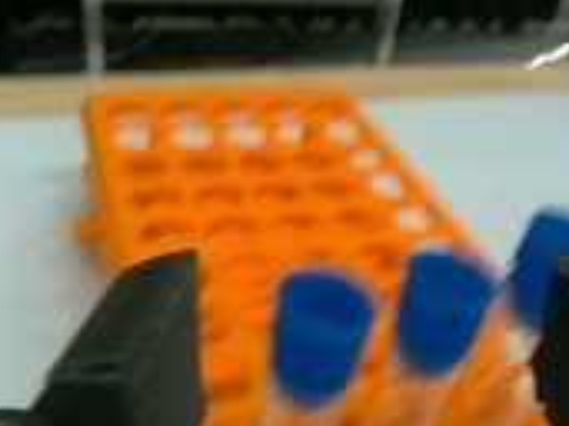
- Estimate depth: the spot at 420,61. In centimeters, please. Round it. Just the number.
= 236
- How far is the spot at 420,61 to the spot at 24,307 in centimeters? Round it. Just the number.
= 221
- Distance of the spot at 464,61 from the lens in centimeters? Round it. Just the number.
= 241
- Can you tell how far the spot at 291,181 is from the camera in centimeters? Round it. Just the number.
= 28
